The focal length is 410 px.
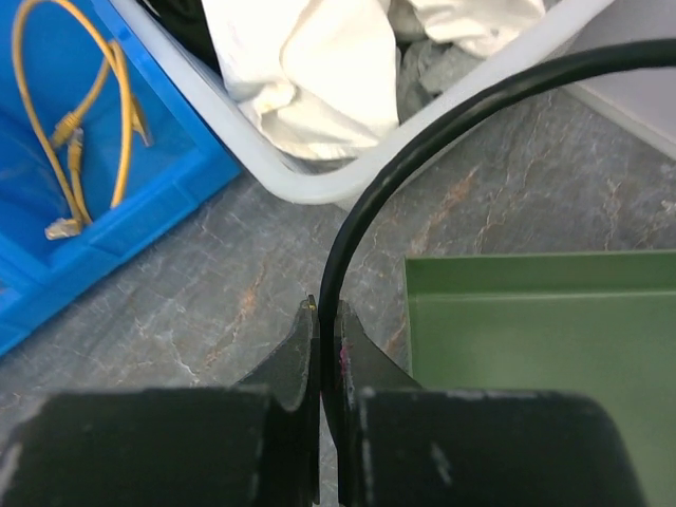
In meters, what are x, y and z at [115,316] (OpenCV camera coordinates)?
(-0.168, 0.047, 0.312)

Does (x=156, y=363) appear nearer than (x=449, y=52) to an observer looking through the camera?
No

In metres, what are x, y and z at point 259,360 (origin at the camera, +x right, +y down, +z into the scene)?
(-0.050, 0.070, 0.271)

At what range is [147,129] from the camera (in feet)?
1.181

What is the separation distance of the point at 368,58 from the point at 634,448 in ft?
0.806

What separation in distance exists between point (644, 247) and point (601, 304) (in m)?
0.045

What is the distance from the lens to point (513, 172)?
27.7 centimetres

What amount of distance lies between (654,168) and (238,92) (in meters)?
0.270

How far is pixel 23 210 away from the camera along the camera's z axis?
0.290m

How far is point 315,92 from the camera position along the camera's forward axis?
233mm

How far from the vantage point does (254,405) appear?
34 mm

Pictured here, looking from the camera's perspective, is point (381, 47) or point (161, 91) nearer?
point (381, 47)

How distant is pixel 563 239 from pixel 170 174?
256mm

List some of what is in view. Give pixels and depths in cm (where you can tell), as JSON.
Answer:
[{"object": "thick black cable", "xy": [475, 106]}, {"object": "green tray", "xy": [549, 338], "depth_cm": 23.2}]

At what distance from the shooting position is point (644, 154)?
26.0 cm

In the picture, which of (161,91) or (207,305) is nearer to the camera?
(161,91)

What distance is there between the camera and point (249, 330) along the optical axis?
281 millimetres

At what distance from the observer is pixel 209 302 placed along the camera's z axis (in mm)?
297
